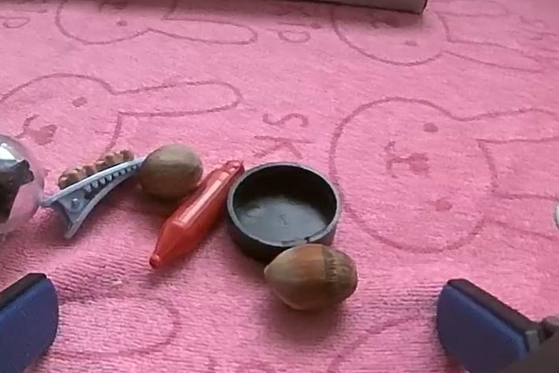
**Question:** 2 inches of clearance, enough for the small brown nut near x=312, y=277? Reply YES or NO.
**Answer:** YES.

**Question:** If I'm looking through this camera, how far away is the small brown nut near x=312, y=277? I need it in inches.
**Answer:** 5.8 inches.

